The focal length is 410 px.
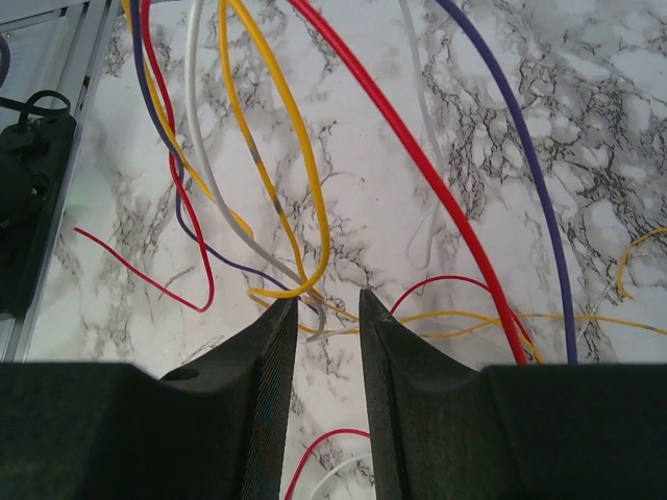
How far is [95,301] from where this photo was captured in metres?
0.274

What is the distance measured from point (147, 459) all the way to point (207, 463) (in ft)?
0.060

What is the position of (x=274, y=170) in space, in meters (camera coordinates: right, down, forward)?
(-0.045, -0.061, 0.306)

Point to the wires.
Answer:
(417, 153)

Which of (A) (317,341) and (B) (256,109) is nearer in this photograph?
(A) (317,341)

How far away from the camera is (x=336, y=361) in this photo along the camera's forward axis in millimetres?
227

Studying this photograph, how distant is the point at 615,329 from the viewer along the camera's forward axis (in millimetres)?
211

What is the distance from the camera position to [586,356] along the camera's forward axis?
207 millimetres

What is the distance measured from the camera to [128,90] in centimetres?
39.0

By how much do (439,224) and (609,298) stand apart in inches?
3.98

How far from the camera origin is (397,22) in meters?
0.371

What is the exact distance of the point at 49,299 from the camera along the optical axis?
0.281m

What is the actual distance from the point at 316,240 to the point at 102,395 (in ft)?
0.780

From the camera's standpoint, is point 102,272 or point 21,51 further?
point 21,51

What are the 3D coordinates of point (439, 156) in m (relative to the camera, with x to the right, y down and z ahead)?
(0.072, -0.066, 0.285)

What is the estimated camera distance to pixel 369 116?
0.317m

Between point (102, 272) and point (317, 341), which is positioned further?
point (102, 272)

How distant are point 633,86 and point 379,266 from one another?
0.744ft
